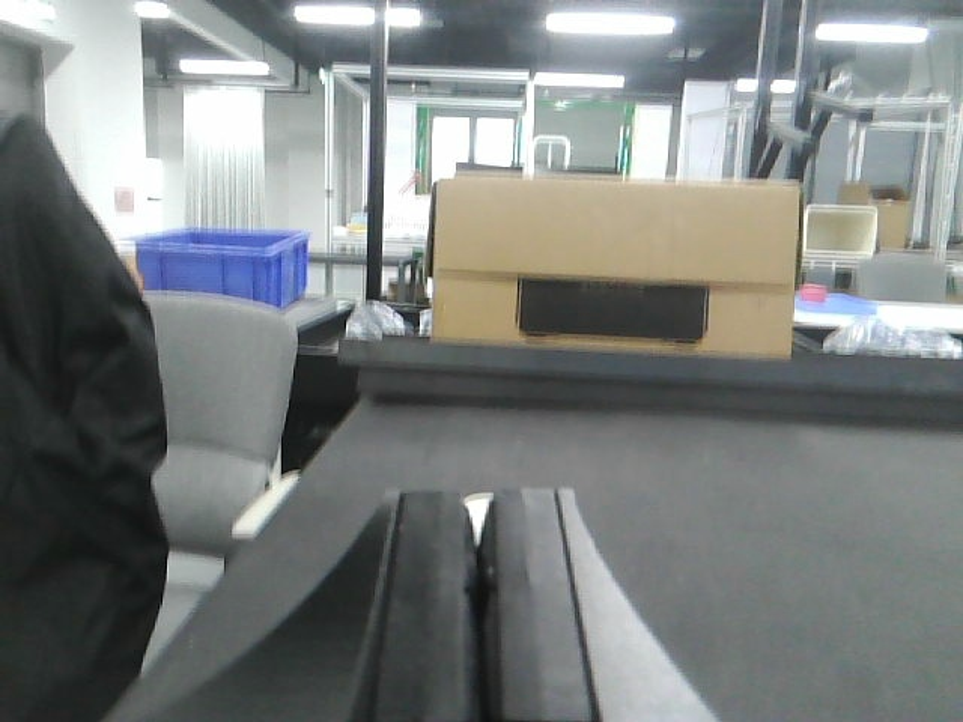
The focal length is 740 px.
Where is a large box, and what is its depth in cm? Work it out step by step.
Position in the image: (650, 266)
Endpoints: (435, 258), (795, 271)
Size in the image = sqrt((795 - 435)^2 + (271 - 258)^2) = 360 px
Actual size: about 46.2 cm
Distance from the camera = focal length * actual size / size in the image = 740 * 46.2 / 360 = 95.0 cm
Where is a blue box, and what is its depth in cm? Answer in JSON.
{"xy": [246, 263], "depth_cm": 157.0}
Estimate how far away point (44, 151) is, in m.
0.726
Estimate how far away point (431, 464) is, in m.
0.744
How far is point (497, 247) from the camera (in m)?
0.973
